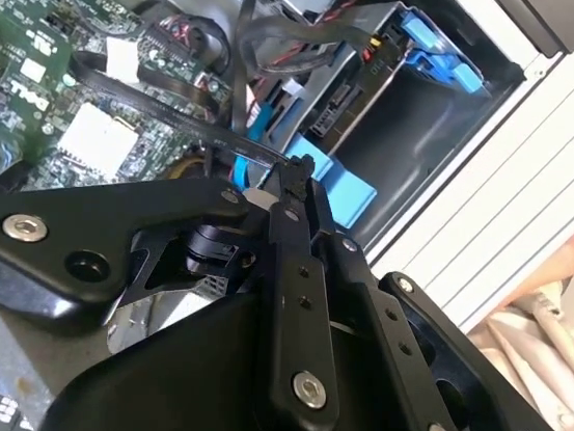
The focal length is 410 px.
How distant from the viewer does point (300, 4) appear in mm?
221

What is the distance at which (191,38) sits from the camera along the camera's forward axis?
0.288 m

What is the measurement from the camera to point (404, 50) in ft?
0.617

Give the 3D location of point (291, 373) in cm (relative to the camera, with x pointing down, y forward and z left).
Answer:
(2.5, 6.6, -0.1)

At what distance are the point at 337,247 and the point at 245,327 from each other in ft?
0.157

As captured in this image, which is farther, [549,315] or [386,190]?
[549,315]

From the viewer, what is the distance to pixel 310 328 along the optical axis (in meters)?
0.078

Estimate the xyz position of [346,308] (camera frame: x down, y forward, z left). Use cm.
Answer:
(2.3, 10.1, -1.5)

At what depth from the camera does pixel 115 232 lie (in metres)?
0.078

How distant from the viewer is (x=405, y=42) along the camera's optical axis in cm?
18.7

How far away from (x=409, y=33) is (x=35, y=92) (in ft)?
0.852

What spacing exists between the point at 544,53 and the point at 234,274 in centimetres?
17.1

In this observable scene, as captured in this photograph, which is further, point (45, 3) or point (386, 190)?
point (45, 3)

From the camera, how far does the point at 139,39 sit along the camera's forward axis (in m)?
0.286

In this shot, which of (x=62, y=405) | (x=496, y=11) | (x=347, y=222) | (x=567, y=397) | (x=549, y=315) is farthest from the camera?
(x=549, y=315)

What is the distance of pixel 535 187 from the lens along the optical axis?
16.42 inches

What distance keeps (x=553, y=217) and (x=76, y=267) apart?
1.606ft
